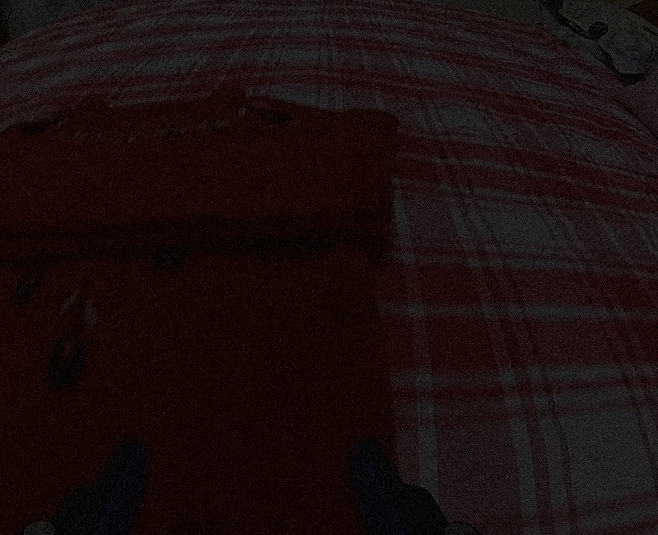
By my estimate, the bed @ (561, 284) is 220 mm from the camera.
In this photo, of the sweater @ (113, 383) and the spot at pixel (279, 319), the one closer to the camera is the sweater @ (113, 383).
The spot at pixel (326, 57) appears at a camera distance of 481 mm.
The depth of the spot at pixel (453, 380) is 170 mm.
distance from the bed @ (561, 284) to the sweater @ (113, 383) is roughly 229 mm
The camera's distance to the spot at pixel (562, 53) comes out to 712 mm.
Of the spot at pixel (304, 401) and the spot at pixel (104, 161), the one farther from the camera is the spot at pixel (104, 161).
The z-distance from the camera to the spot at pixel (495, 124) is 374 mm.
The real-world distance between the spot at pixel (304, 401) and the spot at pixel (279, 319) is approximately 40 mm.
